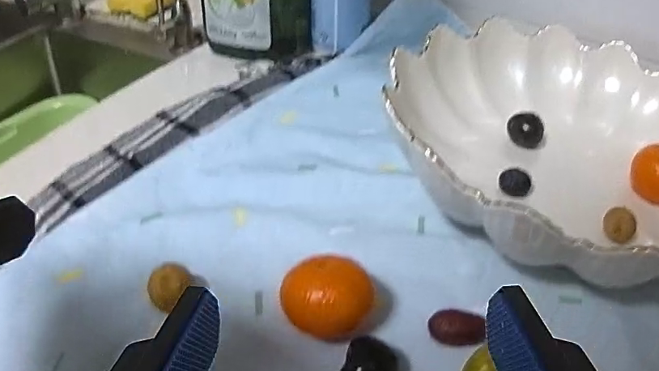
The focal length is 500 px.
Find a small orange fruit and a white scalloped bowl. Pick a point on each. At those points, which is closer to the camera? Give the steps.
Small orange fruit: pixel (325, 292), depth: about 22.5 cm
White scalloped bowl: pixel (451, 95), depth: about 39.1 cm
Compare the depths: 22.5 < 39.1
Closer: small orange fruit
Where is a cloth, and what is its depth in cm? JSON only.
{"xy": [307, 172], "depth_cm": 33.9}
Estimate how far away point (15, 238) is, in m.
0.12
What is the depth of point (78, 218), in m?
0.29
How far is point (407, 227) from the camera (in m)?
0.30
